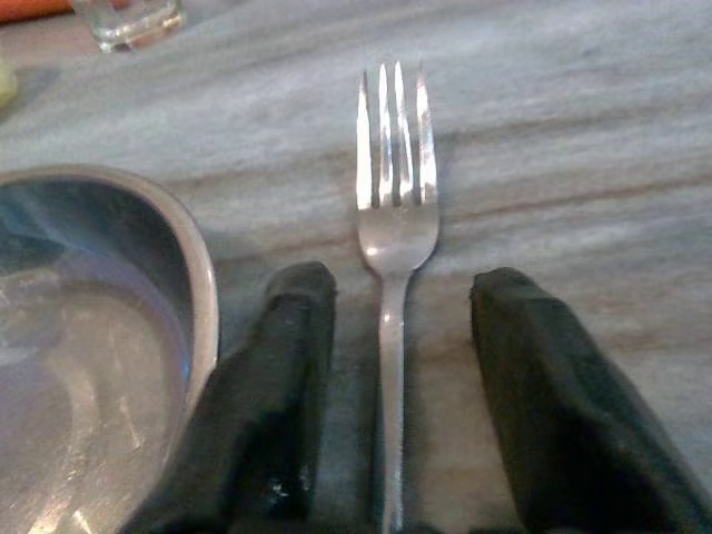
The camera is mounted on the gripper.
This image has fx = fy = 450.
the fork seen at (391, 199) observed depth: 124 millimetres
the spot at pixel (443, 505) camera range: 76 millimetres
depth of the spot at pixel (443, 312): 99 millimetres
